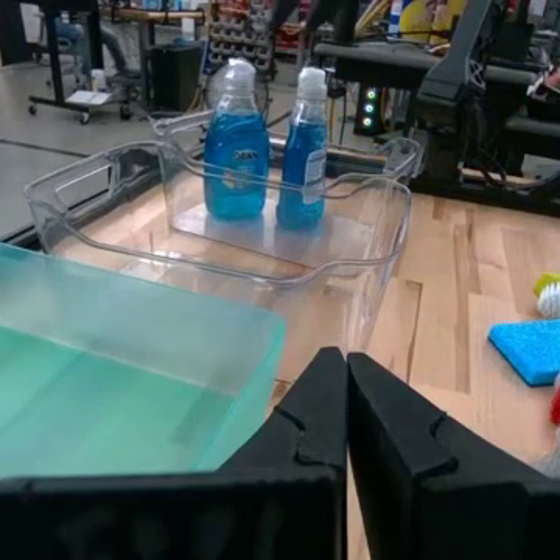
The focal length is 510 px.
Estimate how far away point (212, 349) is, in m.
0.334
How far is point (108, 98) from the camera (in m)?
3.524
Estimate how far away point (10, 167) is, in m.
2.682
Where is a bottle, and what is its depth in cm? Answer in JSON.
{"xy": [235, 147], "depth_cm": 54.9}
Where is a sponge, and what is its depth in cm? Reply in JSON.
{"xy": [540, 344], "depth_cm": 40.1}
